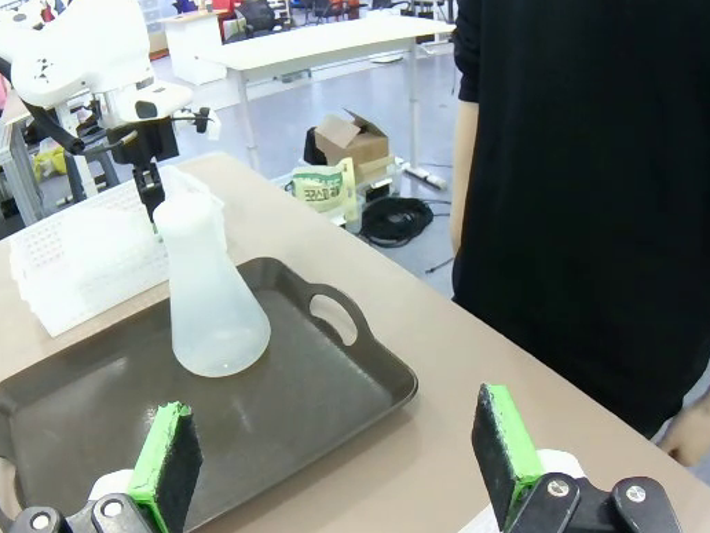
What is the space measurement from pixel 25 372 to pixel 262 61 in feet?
5.160

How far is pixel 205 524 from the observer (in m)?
0.334

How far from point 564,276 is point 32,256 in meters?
0.727

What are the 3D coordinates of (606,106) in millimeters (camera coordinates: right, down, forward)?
(220, -141, 384)

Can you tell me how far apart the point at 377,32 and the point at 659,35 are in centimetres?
192.3

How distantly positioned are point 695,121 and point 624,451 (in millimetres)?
284

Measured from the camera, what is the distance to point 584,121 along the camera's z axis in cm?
40.7

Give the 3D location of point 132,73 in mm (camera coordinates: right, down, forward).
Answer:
(-261, -234, 525)

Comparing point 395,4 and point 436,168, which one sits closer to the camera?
point 436,168

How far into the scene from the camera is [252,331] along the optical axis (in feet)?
1.562

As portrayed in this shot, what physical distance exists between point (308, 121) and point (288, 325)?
343.0 centimetres

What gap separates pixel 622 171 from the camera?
15.63 inches

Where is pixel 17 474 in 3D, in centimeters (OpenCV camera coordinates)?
(-32.8, 19.9, 37.5)

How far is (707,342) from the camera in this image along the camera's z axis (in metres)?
0.429

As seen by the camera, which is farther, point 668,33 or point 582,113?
point 582,113

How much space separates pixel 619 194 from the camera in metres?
0.407

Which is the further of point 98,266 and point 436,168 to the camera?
point 436,168

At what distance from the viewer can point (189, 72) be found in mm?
5231

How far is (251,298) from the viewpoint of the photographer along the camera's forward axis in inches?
18.59

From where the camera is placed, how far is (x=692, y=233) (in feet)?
1.228

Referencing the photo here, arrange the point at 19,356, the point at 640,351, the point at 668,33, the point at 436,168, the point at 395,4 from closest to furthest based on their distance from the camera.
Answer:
the point at 668,33 < the point at 640,351 < the point at 19,356 < the point at 436,168 < the point at 395,4

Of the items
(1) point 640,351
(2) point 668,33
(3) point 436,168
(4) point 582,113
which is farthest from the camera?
(3) point 436,168

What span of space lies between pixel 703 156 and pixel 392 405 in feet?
1.128
